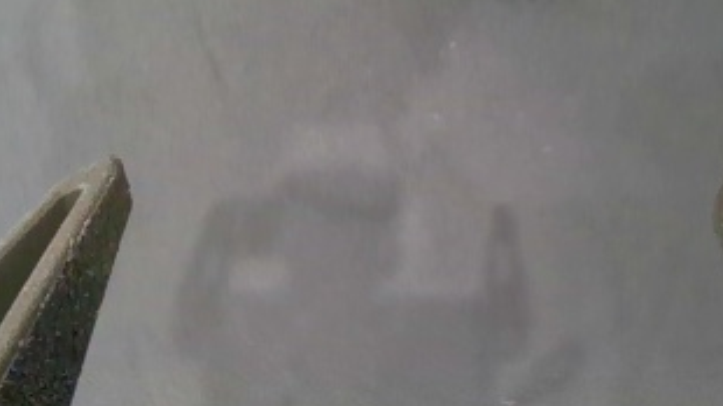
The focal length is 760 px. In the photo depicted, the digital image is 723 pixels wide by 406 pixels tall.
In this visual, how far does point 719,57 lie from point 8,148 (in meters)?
0.27

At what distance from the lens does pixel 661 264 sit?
11.78 inches

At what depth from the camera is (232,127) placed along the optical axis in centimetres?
28.5

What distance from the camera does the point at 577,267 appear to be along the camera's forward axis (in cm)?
29.7

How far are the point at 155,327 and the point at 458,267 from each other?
118 millimetres

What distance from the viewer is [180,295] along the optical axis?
28.8 centimetres

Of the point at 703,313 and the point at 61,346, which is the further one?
the point at 703,313

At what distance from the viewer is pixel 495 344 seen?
0.30m

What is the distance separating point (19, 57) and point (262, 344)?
14.0cm

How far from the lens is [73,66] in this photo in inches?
11.00

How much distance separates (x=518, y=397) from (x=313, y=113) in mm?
137

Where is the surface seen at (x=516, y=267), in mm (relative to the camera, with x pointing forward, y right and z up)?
(296, 60, -25)

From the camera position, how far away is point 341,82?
287mm

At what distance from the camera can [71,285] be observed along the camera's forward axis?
0.10 meters

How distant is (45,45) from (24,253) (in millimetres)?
205

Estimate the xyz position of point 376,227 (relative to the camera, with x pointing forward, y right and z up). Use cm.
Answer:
(29.1, 0.6, -0.9)

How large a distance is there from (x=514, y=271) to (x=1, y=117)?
202 millimetres

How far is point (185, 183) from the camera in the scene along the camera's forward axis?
0.28 meters

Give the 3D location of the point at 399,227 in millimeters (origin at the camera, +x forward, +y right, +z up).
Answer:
(292, 15, -9)
